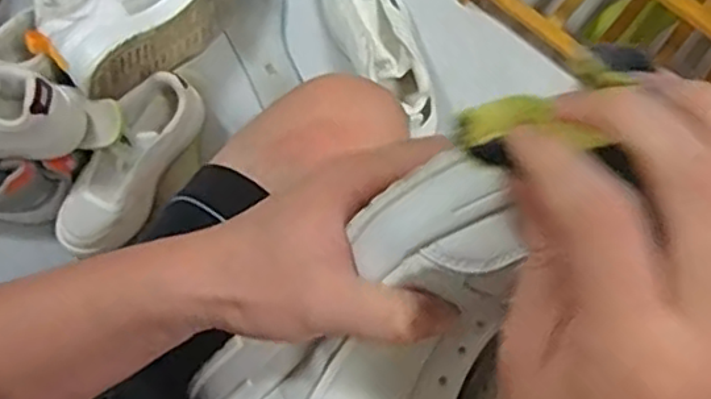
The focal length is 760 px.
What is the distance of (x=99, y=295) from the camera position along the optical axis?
0.326 m

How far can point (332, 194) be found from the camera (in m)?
0.321

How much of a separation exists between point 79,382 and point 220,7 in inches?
29.99

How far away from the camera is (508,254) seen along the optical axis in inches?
10.55

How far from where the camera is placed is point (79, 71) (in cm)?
86.6

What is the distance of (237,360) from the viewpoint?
0.367 m

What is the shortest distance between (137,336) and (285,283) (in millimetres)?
82

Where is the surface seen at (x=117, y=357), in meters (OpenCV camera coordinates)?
(-0.110, 0.073, 0.346)

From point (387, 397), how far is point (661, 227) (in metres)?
0.171

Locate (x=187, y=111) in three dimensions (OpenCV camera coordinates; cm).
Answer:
(-21.0, -10.8, 94.5)

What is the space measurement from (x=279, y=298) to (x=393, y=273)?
0.047 meters

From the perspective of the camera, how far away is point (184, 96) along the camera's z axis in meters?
0.932

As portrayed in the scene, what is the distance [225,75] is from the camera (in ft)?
3.410

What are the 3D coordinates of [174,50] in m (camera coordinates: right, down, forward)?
(-0.234, -0.190, 0.979)

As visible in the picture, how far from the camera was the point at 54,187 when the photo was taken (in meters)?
0.930

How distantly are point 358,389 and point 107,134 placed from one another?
640 mm

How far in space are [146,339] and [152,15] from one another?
0.664 metres

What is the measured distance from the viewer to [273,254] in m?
0.313
